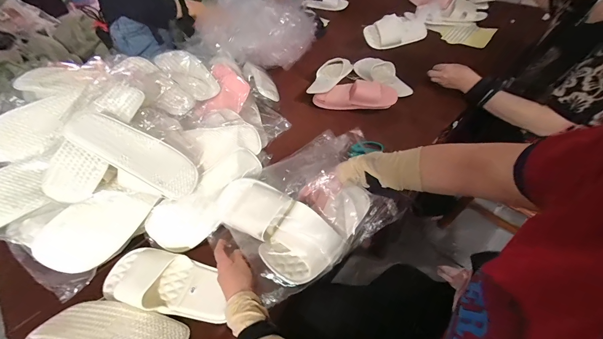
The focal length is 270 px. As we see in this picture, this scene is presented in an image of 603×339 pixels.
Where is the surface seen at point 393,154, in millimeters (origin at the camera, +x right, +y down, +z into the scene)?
(165, -26, 489)

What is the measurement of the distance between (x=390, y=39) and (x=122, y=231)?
107.4 cm

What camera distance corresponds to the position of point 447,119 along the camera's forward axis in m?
0.846

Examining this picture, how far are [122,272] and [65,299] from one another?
90 mm

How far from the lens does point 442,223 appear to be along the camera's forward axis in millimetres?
1309

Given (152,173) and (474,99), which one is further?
(474,99)

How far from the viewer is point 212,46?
85.0cm

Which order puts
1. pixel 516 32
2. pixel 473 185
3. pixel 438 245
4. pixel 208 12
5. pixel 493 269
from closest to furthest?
pixel 493 269 → pixel 473 185 → pixel 208 12 → pixel 516 32 → pixel 438 245

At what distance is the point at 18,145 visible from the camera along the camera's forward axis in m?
0.545

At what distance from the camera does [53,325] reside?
43.4 centimetres

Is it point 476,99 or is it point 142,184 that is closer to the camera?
point 142,184

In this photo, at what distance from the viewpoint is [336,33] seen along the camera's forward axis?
1.193 m

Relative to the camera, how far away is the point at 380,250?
134.0 cm

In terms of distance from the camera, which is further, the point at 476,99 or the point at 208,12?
the point at 208,12

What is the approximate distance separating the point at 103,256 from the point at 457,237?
135.2cm

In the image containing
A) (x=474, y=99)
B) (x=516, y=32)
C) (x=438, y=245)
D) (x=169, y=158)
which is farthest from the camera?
(x=438, y=245)

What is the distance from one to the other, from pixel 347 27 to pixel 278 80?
0.509 meters

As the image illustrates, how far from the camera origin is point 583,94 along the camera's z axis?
662 mm

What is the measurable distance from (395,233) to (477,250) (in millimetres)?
361

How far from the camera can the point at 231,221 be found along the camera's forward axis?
0.574 meters

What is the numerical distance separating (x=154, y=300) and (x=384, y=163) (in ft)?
1.592

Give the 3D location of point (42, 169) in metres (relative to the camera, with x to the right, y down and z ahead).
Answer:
(-0.482, 0.000, 0.510)

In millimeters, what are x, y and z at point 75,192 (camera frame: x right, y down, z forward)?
(-393, 40, 478)
